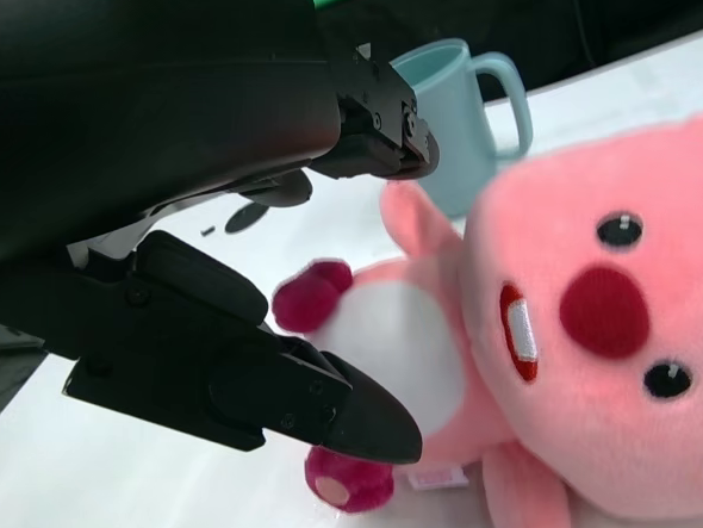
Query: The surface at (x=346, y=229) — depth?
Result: 15.5 inches.
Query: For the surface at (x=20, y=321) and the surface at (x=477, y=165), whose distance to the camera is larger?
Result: The surface at (x=477, y=165).
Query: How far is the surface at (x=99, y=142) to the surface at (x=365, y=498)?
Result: 5.7 inches.
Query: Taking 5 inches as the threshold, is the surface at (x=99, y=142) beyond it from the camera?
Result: No.
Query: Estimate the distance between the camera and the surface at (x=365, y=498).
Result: 6.3 inches.
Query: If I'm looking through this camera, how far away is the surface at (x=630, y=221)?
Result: 4.6 inches.
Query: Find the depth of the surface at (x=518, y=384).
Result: 4.9 inches.
